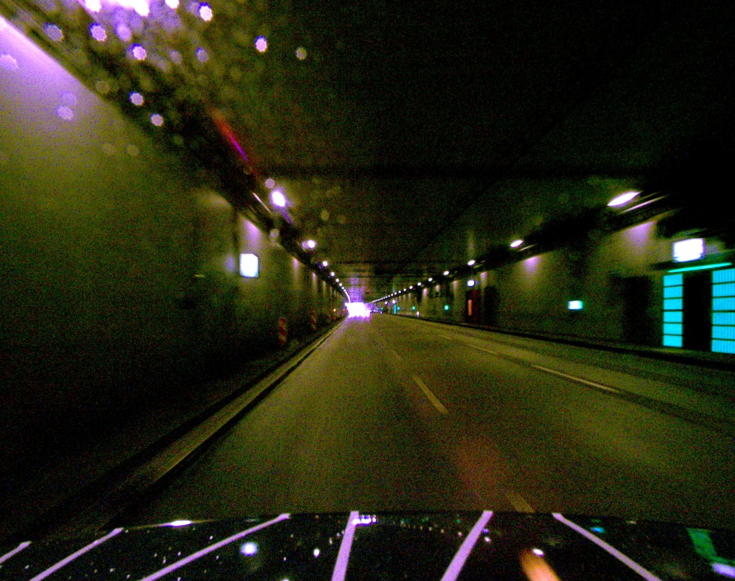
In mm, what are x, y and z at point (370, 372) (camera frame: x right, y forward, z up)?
(75, 10216, -2144)

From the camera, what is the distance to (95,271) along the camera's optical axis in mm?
4845

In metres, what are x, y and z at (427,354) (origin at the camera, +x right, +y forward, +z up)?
(2.03, 13.58, -2.20)

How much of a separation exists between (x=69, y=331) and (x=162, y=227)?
262cm

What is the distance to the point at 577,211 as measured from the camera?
1530 centimetres

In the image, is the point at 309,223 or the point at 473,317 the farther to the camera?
the point at 473,317

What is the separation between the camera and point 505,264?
25.4m

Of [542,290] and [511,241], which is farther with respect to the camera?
[511,241]

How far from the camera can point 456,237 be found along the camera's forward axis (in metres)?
20.3

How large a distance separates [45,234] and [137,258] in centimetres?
173

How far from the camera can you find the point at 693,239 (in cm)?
1091

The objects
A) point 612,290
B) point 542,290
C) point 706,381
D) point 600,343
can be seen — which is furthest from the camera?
point 542,290

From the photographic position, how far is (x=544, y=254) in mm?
20090

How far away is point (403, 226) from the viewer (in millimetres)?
17306

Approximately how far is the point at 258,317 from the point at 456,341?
9201mm

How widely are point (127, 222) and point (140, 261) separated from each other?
1.92 feet

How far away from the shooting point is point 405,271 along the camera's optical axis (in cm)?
3944

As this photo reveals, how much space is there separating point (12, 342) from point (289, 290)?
14.6 metres

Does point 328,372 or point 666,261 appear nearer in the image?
point 328,372

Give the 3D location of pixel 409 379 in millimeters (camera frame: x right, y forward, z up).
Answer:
(939, 9008, -2050)

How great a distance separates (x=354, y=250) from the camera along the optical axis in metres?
23.7

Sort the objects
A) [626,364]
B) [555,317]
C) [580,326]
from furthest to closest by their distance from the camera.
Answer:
[555,317] → [580,326] → [626,364]

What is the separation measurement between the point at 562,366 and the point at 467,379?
3.02 m
